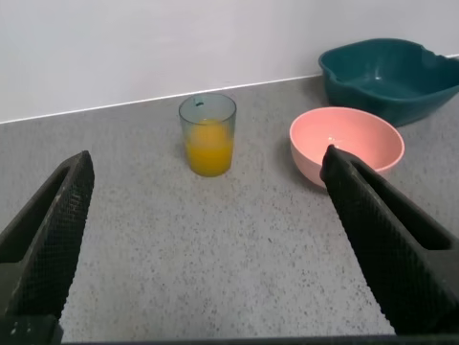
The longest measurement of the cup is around 0.130 m.
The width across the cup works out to 0.074 m.
